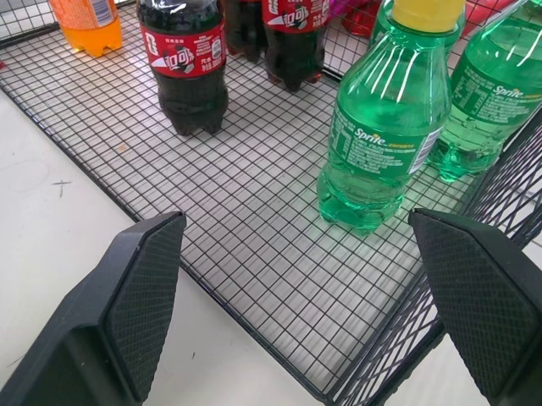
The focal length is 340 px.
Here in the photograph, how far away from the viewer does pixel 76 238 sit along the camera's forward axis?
246 mm

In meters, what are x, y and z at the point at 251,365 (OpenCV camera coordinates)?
(-0.009, 0.099, 0.201)

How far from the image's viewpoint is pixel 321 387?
0.20 m

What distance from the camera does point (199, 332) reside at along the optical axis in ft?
0.69

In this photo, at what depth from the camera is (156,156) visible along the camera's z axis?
0.30 metres

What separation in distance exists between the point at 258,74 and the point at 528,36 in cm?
24.8

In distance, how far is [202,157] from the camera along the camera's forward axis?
302mm

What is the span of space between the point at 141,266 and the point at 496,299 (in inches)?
2.79

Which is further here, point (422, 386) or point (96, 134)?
point (96, 134)

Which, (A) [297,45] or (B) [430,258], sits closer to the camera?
(B) [430,258]

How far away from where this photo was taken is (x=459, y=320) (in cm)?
7.7

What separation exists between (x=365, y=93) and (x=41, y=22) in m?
0.46

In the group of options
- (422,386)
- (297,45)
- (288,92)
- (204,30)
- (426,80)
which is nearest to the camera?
(426,80)

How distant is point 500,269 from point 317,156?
252 millimetres

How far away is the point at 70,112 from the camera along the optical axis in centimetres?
33.0

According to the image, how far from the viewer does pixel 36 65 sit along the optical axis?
0.38m

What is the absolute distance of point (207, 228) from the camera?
0.26 m

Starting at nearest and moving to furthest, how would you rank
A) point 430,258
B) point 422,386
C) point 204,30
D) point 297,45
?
point 430,258, point 422,386, point 204,30, point 297,45

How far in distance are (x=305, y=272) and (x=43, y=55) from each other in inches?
15.41

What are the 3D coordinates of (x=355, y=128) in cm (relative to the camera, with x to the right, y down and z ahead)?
(4.8, -4.0, 18.0)

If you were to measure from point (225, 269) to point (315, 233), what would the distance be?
7.4cm

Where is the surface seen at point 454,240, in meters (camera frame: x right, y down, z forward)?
(0.044, 0.009, 0.079)

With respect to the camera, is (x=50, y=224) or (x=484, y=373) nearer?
(x=484, y=373)
